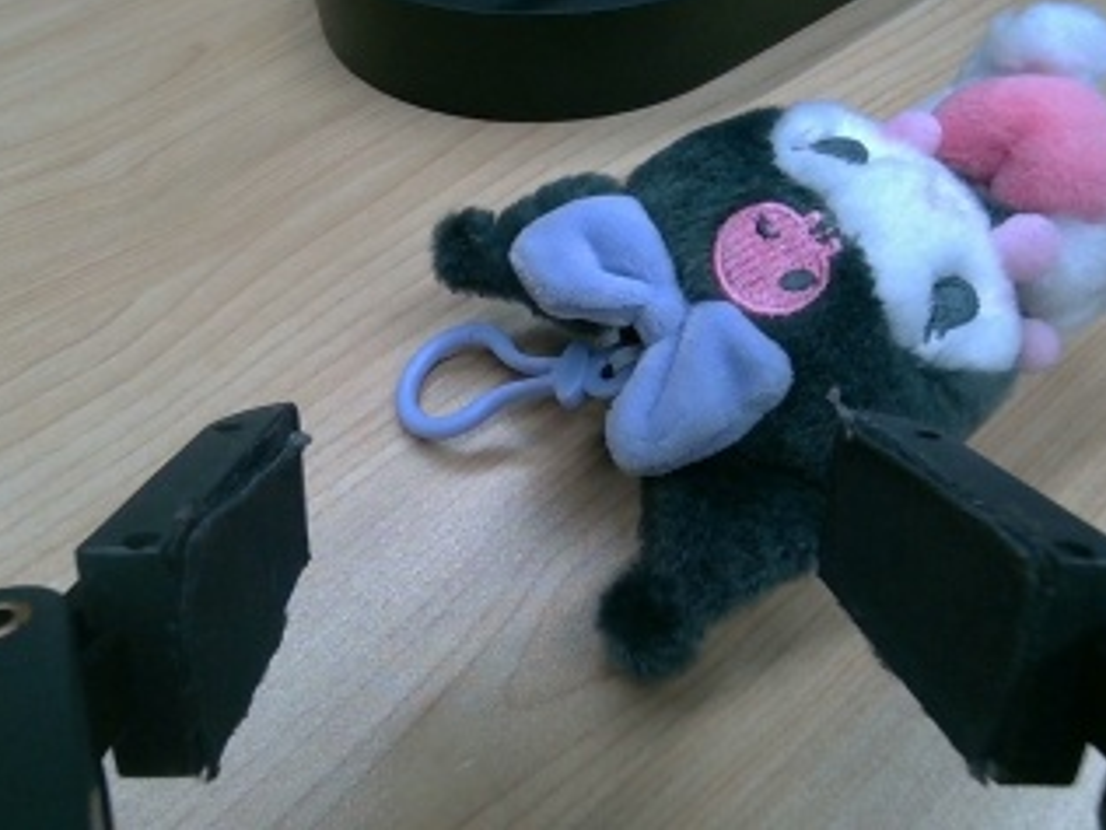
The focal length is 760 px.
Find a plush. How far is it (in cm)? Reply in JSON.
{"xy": [810, 271], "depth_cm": 11.6}
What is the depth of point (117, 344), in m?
0.175
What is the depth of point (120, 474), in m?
0.155
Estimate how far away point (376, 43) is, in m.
0.213
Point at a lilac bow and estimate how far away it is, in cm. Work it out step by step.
Location: (593, 264)
Opposite edges: (592, 202), (721, 446)
Span in pixels = √((721 - 592)² + (446 - 202)²) = 276 px
Actual span ≈ 4.6 cm
Depth = focal length × actual span / span in pixels = 760 × 4.6 / 276 = 12.7 cm
